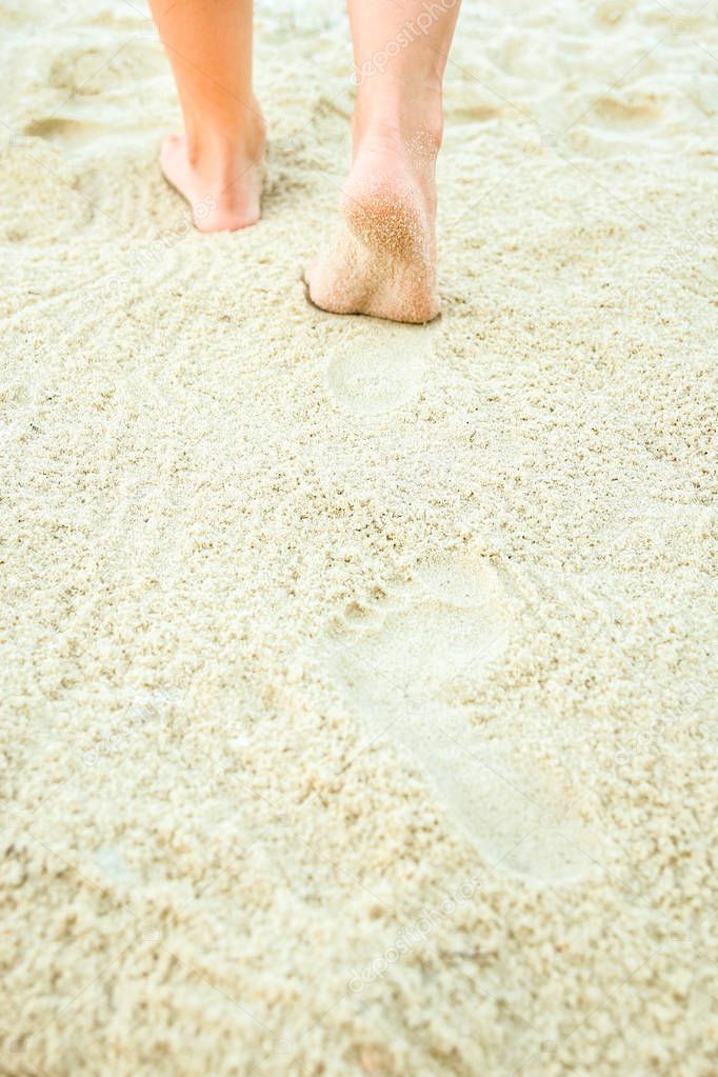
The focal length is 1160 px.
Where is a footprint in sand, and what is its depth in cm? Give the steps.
Pixel: (438, 728)
Edges: (396, 598), (547, 882)
Apparent size = sqrt((547 - 396)^2 + (882 - 598)^2) = 322 px
True size ≈ 17.0 cm
Distance from the camera = focal length * true size / apparent size = 1160 * 17.0 / 322 = 61.2 cm
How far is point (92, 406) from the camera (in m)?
0.75
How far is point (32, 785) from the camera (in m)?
0.57
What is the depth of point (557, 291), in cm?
85.0
